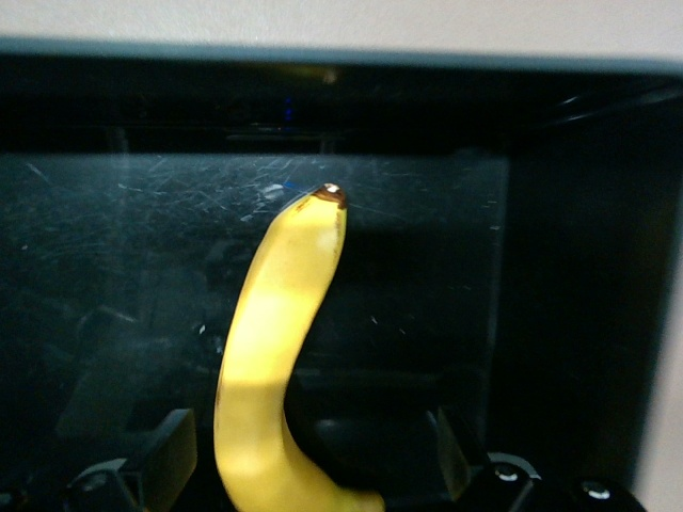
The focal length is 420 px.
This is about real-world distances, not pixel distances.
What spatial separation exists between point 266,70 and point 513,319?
17.2cm

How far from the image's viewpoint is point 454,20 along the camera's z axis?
0.195 m

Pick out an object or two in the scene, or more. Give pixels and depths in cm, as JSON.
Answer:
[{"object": "long curved yellow banana", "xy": [269, 374], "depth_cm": 19.0}]

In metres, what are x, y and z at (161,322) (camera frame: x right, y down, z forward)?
(-0.095, 0.032, 0.213)

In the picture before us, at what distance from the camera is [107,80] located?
5.25 inches

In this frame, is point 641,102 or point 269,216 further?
point 269,216

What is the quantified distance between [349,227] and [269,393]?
8.9 cm

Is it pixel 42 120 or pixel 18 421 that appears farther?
pixel 18 421

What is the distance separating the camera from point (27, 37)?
0.177 meters

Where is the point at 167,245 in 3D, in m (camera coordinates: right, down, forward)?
(-0.088, -0.007, 0.204)

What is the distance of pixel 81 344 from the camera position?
210 mm

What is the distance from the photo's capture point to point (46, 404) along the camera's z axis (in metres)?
0.216

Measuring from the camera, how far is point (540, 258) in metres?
0.200

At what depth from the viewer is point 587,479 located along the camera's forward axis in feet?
0.325

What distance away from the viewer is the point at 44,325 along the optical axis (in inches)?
8.11

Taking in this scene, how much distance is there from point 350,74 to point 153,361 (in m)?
0.175

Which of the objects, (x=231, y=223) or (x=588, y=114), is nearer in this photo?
(x=588, y=114)

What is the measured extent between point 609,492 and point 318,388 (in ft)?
0.520
